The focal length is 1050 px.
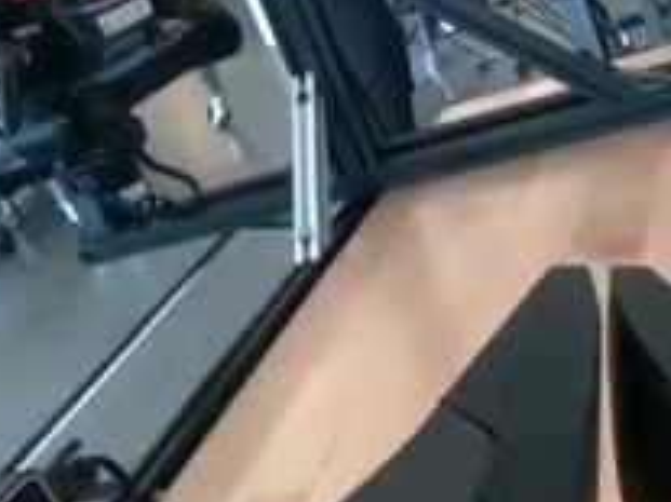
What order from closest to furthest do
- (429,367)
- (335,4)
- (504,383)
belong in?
(504,383)
(429,367)
(335,4)

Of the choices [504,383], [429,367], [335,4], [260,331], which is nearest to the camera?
[504,383]

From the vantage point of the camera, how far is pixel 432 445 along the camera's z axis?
0.225 feet

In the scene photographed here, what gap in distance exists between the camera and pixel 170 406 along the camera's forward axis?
63.3 centimetres

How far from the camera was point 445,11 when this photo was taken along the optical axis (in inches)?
29.50

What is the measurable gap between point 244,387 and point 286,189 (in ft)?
0.972

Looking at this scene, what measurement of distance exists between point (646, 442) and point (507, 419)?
0.064 feet

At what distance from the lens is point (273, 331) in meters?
0.672

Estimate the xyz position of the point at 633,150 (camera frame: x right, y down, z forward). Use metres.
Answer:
(0.205, -0.068, 0.695)

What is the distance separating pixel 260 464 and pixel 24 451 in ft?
7.874

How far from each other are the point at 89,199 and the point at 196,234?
94 mm

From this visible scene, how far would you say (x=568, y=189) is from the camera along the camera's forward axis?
683 mm

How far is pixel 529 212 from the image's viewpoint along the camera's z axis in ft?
2.222

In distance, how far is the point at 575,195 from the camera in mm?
668

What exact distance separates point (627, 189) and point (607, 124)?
0.386 ft

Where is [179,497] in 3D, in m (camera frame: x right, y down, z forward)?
(-0.071, 0.116, 0.538)

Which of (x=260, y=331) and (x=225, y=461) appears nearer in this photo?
(x=225, y=461)

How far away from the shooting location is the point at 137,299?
3.490 m

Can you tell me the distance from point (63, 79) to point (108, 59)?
0.216 ft

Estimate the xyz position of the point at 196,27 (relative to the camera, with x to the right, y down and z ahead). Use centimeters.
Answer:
(-13.4, -22.2, 105.0)

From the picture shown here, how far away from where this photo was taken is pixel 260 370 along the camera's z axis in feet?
2.065

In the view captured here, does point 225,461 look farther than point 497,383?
Yes
